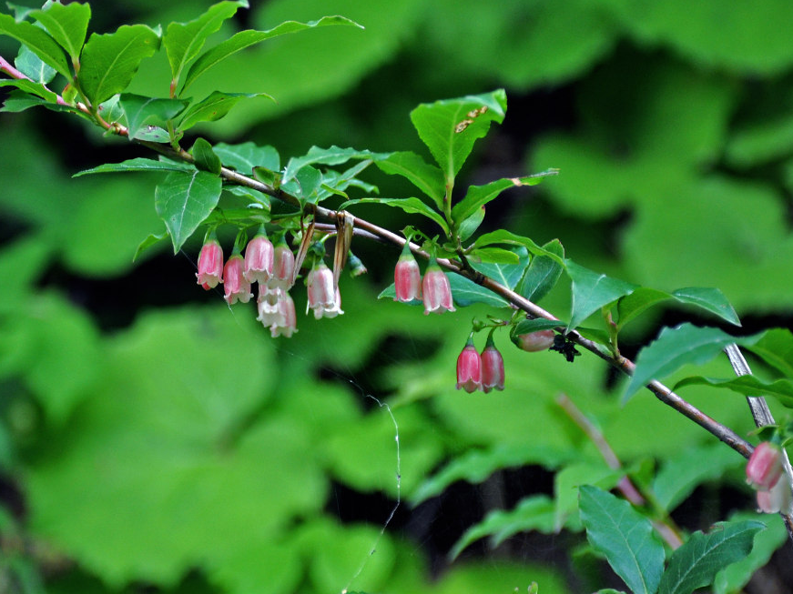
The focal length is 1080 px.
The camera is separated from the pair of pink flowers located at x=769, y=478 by 15.2 cm.
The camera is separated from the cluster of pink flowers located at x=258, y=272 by 17.8 cm.
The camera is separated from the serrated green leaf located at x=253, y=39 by 16.8 cm.
